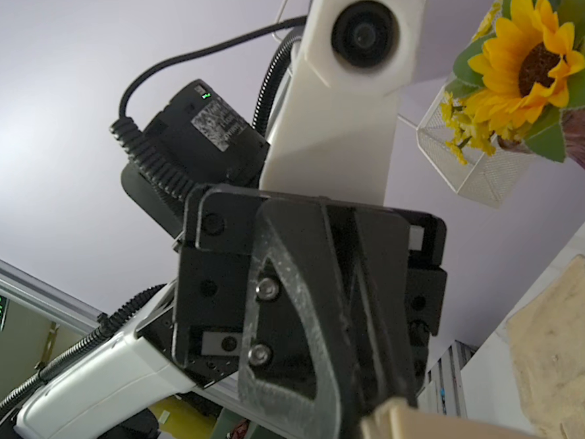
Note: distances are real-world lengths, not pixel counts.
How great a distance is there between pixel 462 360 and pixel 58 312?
0.656 meters

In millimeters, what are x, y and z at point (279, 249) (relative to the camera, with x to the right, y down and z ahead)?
(-3, 8, 133)

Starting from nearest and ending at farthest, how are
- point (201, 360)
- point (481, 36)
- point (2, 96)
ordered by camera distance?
point (201, 360) → point (481, 36) → point (2, 96)

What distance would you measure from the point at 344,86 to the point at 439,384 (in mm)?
613

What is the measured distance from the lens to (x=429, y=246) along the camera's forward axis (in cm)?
18.0

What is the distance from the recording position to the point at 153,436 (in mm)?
440

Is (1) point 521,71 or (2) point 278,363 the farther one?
(1) point 521,71

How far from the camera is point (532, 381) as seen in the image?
0.438 m

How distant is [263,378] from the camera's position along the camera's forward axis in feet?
0.461

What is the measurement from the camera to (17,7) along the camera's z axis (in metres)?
0.615

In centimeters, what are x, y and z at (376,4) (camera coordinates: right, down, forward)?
(2.8, -6.4, 13.9)

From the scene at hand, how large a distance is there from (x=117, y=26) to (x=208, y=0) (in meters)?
0.125

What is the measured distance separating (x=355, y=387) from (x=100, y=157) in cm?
65.8

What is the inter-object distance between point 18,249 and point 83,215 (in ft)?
0.489

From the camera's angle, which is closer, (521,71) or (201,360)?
(201,360)

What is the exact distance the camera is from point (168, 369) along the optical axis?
0.304 m

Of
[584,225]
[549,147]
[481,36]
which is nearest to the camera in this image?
[549,147]

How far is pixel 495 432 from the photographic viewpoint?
0.075 meters

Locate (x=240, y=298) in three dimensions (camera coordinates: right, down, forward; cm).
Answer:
(-1.9, 2.9, 17.8)

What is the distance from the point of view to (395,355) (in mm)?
100

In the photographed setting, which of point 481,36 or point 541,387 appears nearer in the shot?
point 481,36

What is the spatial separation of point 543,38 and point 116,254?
26.67 inches

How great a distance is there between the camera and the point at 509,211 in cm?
55.6
